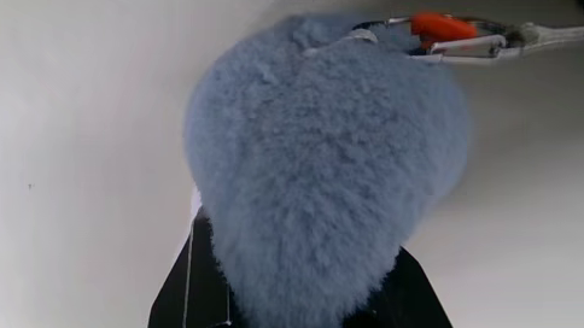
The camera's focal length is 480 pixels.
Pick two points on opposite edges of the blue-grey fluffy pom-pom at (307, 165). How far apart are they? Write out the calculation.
Real span ≈ 4.5 cm
Opposite edges: (233, 289), (390, 28)
Span in pixels = √((390 − 233)² + (289 − 28)²) = 305 px
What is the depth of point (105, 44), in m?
0.116
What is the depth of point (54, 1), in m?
0.114
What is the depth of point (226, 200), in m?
0.066
